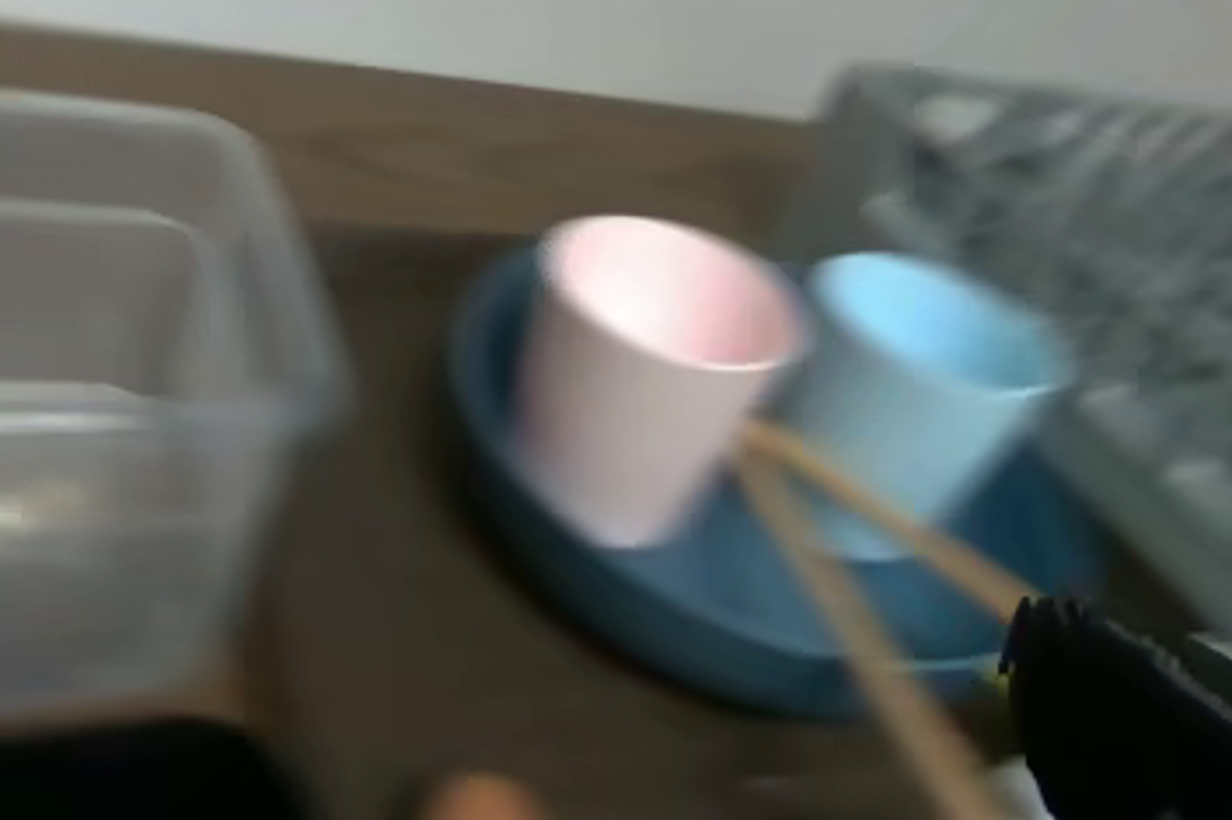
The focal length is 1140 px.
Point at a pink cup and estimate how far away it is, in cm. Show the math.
Position in the image: (664, 410)
Endpoints: (538, 305), (731, 437)
Apparent span = sqrt((731 - 538)^2 + (437 - 305)^2) = 234 px
Physical span: about 6.5 cm
Distance from the camera = focal length * physical span / apparent span = 1140 * 6.5 / 234 = 31.7 cm
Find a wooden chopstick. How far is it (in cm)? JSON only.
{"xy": [961, 563], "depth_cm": 31.4}
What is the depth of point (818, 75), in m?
0.732
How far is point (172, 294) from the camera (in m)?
0.338
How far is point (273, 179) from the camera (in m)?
0.502
